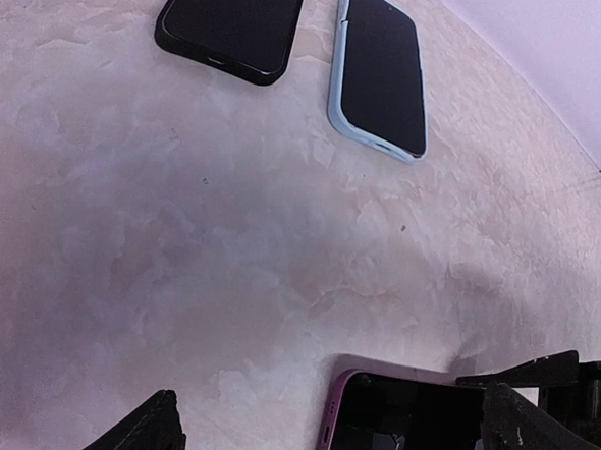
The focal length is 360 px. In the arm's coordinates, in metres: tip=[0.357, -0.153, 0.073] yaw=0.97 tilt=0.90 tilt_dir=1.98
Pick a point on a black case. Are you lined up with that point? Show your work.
Black case: pixel (168, 42)
Where the gripper would land if lowered straight down: (247, 383)
Offset right in the image ~ -0.056 m
Offset up in the image ~ 0.158 m
Image right, in the arm's axes = (cos(yaw), sin(yaw)) = (cos(0.97), sin(0.97)) = (0.565, 0.825)
Image up, in the arm's axes = (-sin(yaw), cos(yaw)) = (-0.825, 0.565)
Move = offset right * image right + offset up * image up = -0.056 * (0.565, 0.825) + 0.158 * (-0.825, 0.565) = (-0.162, 0.043) m
New position = tip + move = (0.357, -0.153) + (-0.162, 0.043) = (0.195, -0.110) m
Length of the move = sqrt((-0.162)**2 + 0.043**2) = 0.168 m
Lined up (within 0.02 m)? 0.168 >= 0.02, so no
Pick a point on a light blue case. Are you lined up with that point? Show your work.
Light blue case: pixel (338, 120)
Where the gripper would land if lowered straight down: (247, 383)
Offset right in the image ~ 0.046 m
Offset up in the image ~ 0.140 m
Image right, in the arm's axes = (cos(yaw), sin(yaw)) = (cos(0.97), sin(0.97)) = (0.565, 0.825)
Image up, in the arm's axes = (-sin(yaw), cos(yaw)) = (-0.825, 0.565)
Move = offset right * image right + offset up * image up = 0.046 * (0.565, 0.825) + 0.140 * (-0.825, 0.565) = (-0.090, 0.117) m
New position = tip + move = (0.357, -0.153) + (-0.090, 0.117) = (0.267, -0.036) m
Length of the move = sqrt((-0.090)**2 + 0.117**2) = 0.148 m
Lined up (within 0.02 m)? 0.148 >= 0.02, so no
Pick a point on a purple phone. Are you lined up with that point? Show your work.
Purple phone: pixel (388, 427)
Where the gripper would land if lowered straight down: (247, 383)
Offset right in the image ~ 0.079 m
Offset up in the image ~ -0.032 m
Image right, in the arm's axes = (cos(yaw), sin(yaw)) = (cos(0.97), sin(0.97)) = (0.565, 0.825)
Image up, in the arm's axes = (-sin(yaw), cos(yaw)) = (-0.825, 0.565)
Move = offset right * image right + offset up * image up = 0.079 * (0.565, 0.825) + (-0.032) * (-0.825, 0.565) = (0.071, 0.047) m
New position = tip + move = (0.357, -0.153) + (0.071, 0.047) = (0.428, -0.106) m
Length of the move = sqrt(0.071**2 + 0.047**2) = 0.085 m
Lined up (within 0.02 m)? 0.085 >= 0.02, so no
